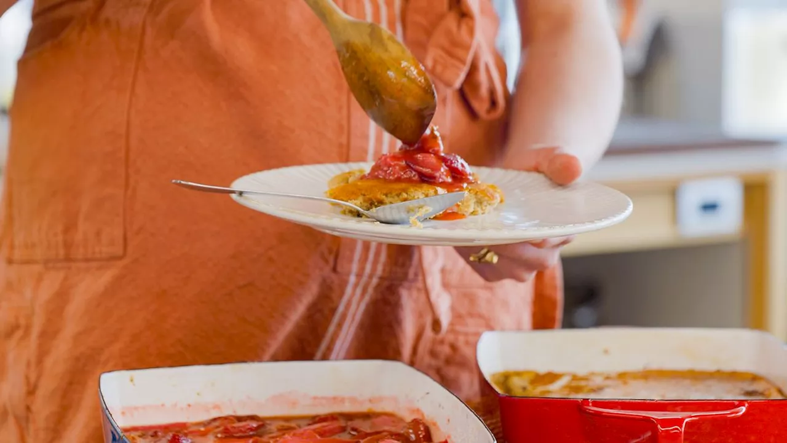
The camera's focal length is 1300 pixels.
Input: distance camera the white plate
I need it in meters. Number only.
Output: 0.738
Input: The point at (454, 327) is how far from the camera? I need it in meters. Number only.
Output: 0.997
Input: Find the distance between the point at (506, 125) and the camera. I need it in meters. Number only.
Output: 1.028
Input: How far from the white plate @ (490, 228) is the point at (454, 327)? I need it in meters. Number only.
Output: 0.271
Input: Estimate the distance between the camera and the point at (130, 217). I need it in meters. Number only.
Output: 0.914
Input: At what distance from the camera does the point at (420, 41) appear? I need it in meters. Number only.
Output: 0.953
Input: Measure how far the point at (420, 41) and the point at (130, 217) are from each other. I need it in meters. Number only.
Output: 0.245
